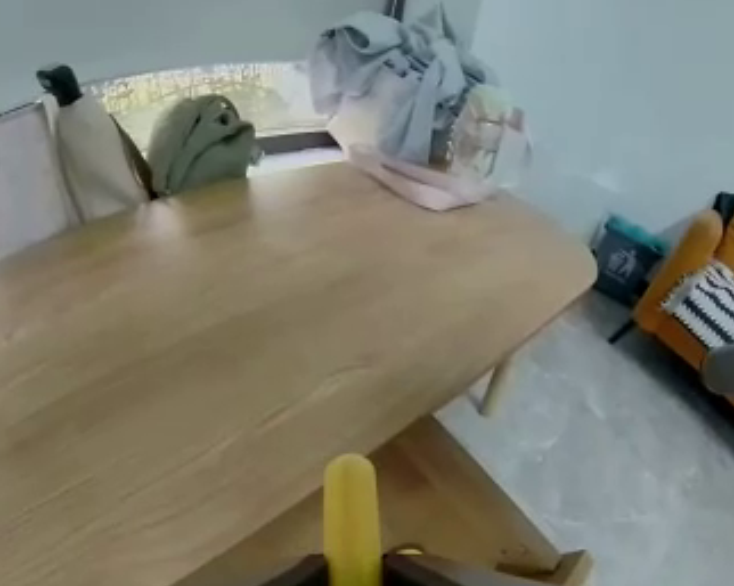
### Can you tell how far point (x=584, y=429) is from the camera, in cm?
77.6 centimeters.

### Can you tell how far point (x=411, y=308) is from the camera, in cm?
32.3 centimeters.

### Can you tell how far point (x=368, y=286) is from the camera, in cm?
34.4 centimeters.

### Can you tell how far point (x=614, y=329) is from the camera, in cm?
118.7 centimeters.

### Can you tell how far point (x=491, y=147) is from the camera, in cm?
59.5 centimeters.

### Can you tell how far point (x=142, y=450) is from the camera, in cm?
17.4 centimeters.

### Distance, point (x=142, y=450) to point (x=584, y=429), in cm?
97.0 centimeters.

